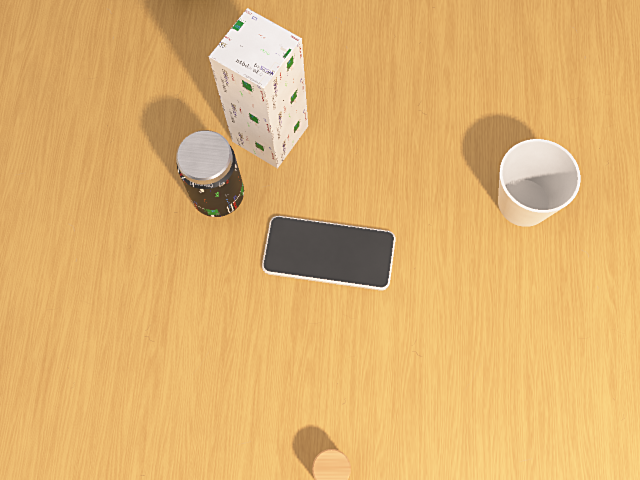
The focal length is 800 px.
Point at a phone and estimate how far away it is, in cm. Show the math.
Pixel: (329, 253)
Edge pixels: (266, 243), (392, 261)
Size in pixels = √((392 - 266)² + (261 - 243)²) = 127 px
True size ≈ 15.1 cm
Distance = focal length × true size / size in pixels = 800 × 15.1 / 127 = 95.1 cm
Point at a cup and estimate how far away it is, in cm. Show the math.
Pixel: (536, 181)
Edge pixels: (498, 202), (571, 155)
Size in pixels = √((571 - 498)² + (202 - 155)²) = 87 px
True size ≈ 9.6 cm
Distance = focal length × true size / size in pixels = 800 × 9.6 / 87 = 88.3 cm
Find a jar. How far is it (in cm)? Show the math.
Pixel: (210, 173)
Edge pixels: (184, 185), (236, 161)
Size in pixels = √((236 - 184)² + (185 - 161)²) = 57 px
True size ≈ 6.4 cm
Distance = focal length × true size / size in pixels = 800 × 6.4 / 57 = 89.8 cm
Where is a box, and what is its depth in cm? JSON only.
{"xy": [262, 86], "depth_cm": 80.9}
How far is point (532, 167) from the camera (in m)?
0.956
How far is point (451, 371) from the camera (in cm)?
91.0
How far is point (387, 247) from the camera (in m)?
0.951
